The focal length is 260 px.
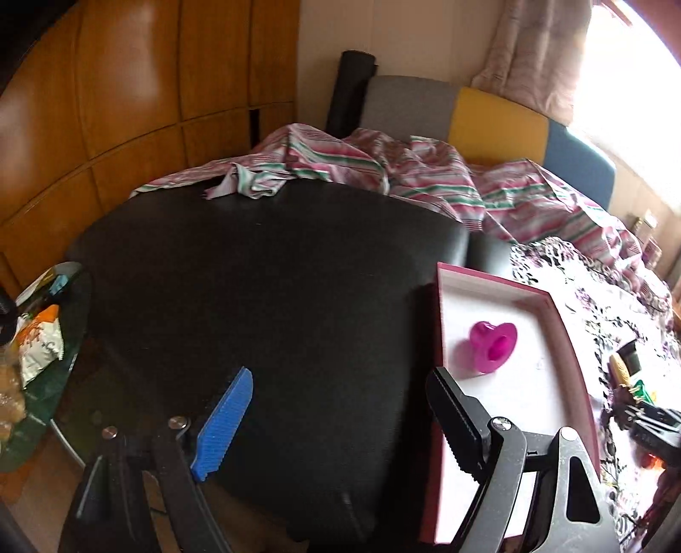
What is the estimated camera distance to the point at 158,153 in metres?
0.647

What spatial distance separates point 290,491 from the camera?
0.154 meters

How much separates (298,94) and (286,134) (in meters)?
0.840

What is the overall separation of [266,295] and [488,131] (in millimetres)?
961

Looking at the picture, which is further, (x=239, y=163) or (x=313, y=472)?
(x=239, y=163)

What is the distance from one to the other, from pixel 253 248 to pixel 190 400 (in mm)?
237

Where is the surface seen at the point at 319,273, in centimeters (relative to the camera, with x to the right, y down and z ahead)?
(-2.4, -3.1, 33.2)

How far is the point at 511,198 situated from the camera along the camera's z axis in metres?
0.589

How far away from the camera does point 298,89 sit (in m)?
1.105

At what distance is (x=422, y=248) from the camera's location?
1.286 feet

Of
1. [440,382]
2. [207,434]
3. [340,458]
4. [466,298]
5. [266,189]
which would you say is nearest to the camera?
[207,434]

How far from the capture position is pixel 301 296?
302mm

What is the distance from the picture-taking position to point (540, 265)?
0.390 metres

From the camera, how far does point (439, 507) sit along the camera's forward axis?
118 mm

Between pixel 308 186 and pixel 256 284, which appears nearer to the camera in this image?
pixel 256 284

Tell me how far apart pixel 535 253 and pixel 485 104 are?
0.695 m

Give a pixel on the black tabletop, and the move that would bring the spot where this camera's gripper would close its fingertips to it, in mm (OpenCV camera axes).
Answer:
[255, 277], offset (-106, -61, 191)

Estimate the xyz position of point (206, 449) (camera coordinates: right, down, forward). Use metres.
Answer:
(-0.041, 0.047, 0.064)

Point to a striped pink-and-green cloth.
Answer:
[383, 169]
